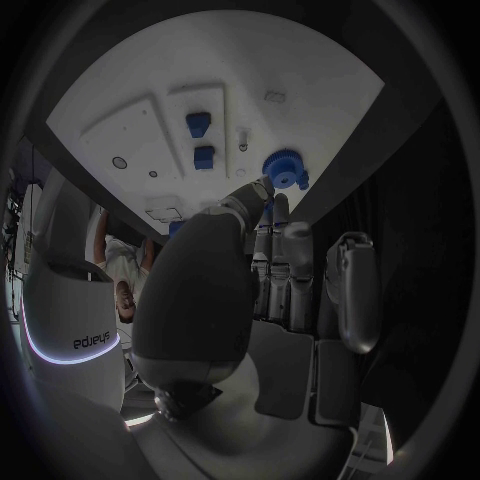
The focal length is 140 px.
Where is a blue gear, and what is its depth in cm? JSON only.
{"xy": [284, 169], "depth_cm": 16.3}
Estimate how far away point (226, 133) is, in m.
0.133
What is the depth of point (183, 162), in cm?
16.3
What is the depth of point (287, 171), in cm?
16.3
